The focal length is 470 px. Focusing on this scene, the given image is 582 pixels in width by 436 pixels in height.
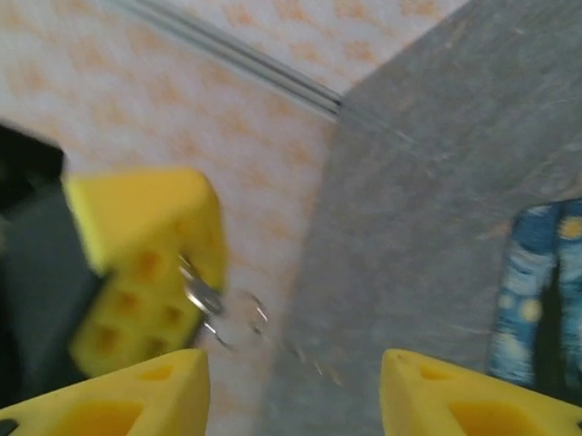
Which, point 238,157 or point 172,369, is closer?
point 172,369

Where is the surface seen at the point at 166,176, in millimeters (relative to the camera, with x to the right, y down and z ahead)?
(-37, -12, 138)

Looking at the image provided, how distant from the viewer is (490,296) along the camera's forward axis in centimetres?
36.5

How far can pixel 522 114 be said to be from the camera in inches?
15.82

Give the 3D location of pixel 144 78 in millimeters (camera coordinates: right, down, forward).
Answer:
(-236, -225, 741)

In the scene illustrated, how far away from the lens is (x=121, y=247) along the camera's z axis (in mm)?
121

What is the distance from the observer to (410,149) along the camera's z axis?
1.792ft

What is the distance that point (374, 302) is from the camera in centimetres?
50.2

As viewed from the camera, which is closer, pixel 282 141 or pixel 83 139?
pixel 83 139

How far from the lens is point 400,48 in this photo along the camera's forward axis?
2.204 ft

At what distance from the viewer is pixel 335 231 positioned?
25.42 inches

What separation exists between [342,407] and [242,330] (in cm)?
29.3

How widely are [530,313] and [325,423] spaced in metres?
0.322

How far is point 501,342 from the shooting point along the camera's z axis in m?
0.252

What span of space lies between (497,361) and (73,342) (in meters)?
0.214

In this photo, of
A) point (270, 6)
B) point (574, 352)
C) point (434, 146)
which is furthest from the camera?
point (270, 6)

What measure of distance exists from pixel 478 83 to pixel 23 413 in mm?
498

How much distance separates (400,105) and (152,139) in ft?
1.266

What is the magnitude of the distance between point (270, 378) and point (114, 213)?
1.889ft

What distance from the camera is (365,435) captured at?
1.438ft

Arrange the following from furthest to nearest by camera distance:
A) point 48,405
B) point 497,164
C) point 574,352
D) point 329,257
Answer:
point 329,257
point 497,164
point 574,352
point 48,405

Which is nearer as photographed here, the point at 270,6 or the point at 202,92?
the point at 270,6

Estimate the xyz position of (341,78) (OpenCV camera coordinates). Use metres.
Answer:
(0.087, -0.244, 0.802)
